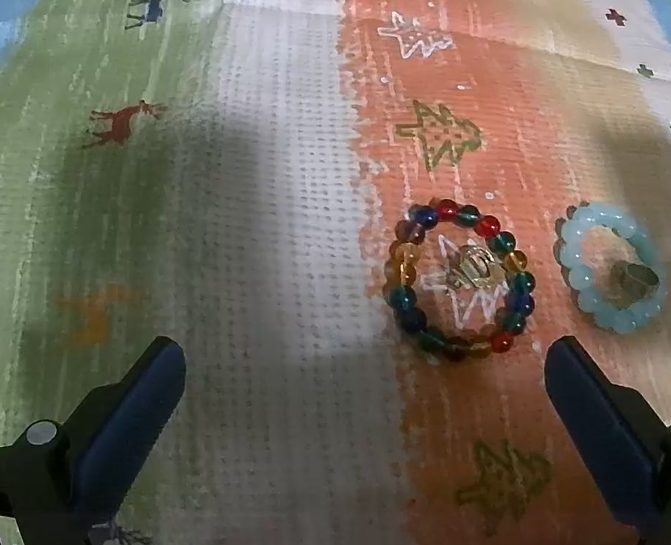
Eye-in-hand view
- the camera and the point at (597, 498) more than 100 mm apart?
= yep
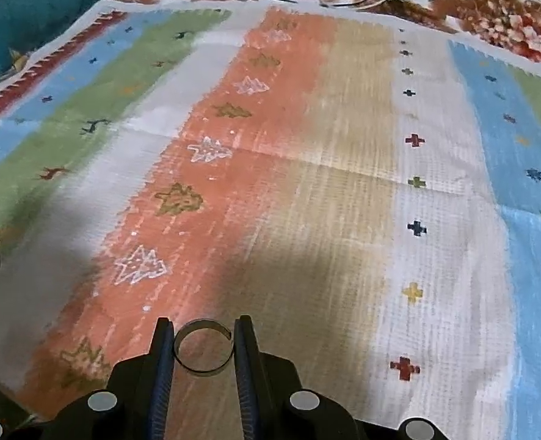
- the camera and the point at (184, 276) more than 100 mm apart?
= yep
